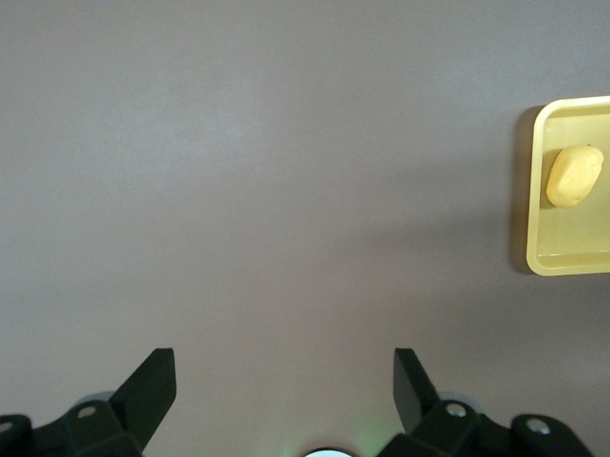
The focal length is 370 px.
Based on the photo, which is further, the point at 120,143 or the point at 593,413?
the point at 593,413

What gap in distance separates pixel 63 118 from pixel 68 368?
1.410 ft

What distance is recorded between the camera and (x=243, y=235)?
595mm

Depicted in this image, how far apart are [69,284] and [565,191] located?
2.586ft

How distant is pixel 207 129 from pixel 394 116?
281mm

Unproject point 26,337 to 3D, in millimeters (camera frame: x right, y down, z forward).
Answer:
(-489, 192, 651)

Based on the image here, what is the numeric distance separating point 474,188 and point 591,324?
0.30 metres

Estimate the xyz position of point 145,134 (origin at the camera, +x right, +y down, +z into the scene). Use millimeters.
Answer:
(-244, -143, 570)

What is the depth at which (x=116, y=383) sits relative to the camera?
2.160 feet

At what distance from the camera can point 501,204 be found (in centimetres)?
56.7

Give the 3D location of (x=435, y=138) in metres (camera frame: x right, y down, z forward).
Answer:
(0.195, -0.134, 0.552)

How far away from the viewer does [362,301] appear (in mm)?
607

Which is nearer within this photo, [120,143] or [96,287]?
[120,143]

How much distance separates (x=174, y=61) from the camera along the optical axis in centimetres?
54.6

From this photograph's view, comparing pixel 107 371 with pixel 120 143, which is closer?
pixel 120 143

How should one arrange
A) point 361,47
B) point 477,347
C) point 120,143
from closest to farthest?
point 361,47 < point 120,143 < point 477,347

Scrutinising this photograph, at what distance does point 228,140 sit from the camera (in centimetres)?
56.7

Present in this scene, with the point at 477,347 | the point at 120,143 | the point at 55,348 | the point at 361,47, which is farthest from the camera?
the point at 55,348

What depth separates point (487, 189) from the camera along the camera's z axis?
1.849 feet

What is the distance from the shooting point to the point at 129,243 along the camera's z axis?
0.61m

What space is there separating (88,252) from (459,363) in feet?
2.12

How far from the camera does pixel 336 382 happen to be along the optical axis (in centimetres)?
63.7

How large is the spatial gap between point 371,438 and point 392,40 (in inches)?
25.75
